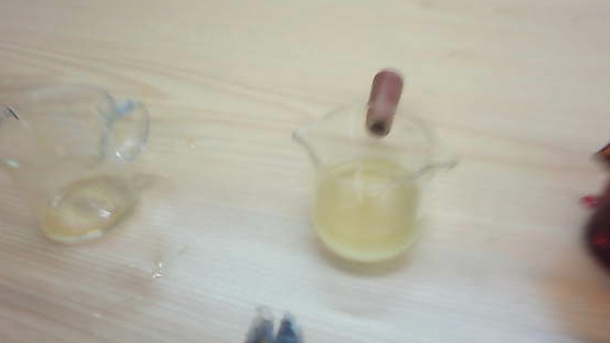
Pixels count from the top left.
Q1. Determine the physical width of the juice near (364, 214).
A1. Approximately 5.6 cm.

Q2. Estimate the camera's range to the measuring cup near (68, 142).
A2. About 31.8 cm.

